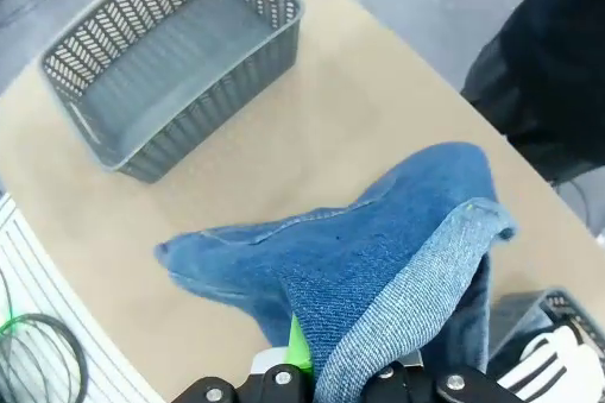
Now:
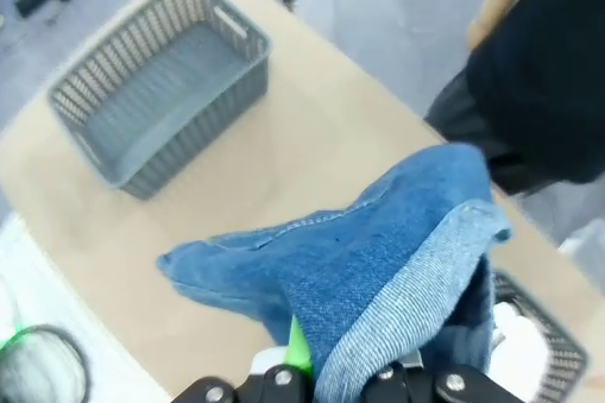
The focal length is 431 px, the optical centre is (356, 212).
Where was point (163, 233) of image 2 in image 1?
[168, 222]
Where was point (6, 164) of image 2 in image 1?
out of view
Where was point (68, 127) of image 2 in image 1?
[60, 97]
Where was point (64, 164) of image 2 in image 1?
[60, 139]
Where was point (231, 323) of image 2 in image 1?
[243, 330]
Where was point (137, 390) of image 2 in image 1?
[136, 390]
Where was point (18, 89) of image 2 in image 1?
[27, 55]
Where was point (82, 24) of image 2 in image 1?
out of view
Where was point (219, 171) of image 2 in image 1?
[235, 152]
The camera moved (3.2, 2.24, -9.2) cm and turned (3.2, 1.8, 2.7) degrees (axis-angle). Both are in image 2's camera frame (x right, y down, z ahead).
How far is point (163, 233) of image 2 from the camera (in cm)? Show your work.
In image 1: (168, 222)
Lens distortion: too large to triangulate
Depth by eye ≈ 62.2 cm
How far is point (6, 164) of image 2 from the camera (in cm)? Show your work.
In image 1: out of view, so can't triangulate
Depth by eye ≈ 60.4 cm
